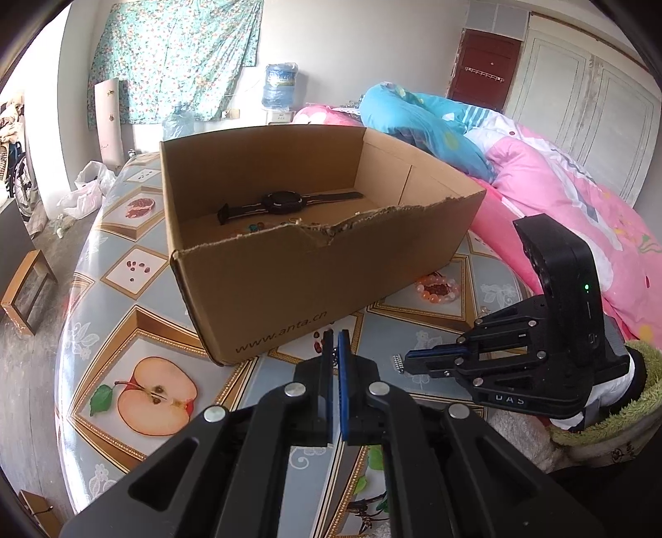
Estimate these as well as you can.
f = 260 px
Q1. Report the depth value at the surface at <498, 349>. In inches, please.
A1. 6.6 in.

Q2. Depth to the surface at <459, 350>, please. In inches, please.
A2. 6.6 in.

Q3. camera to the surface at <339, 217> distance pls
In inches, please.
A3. 13.4 in.

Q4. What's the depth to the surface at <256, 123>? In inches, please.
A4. 68.5 in.

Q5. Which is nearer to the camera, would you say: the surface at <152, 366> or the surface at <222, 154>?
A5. The surface at <152, 366>.

